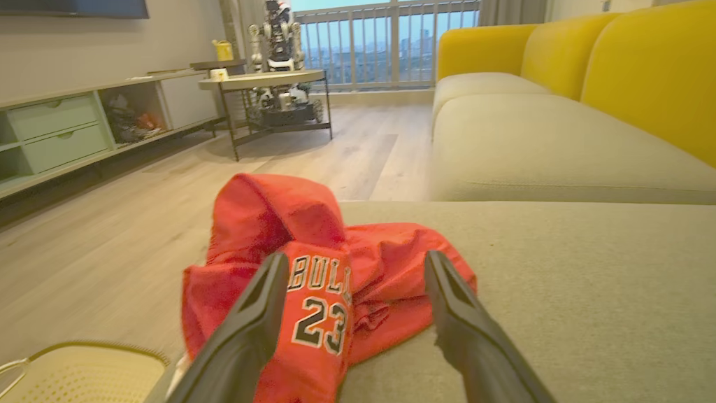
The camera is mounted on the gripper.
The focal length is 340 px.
Along the viewing direction, how far away is the point at (691, 67)? Answer: 76.0 cm
How far away does the point at (342, 15) sit from the point where this was shot? Answer: 310.2 cm
Give me the direct distance from the point at (157, 255) to the point at (293, 387). Answer: 111.1 cm
the depth at the point at (157, 255)? Answer: 110.6 cm
The point at (684, 29) — depth? Answer: 80.2 cm
Which one is farther, camera-wise: the point at (396, 17) or the point at (293, 387)? Answer: the point at (396, 17)
What's the camera depth reading for the point at (593, 401)? Answer: 21.4 cm
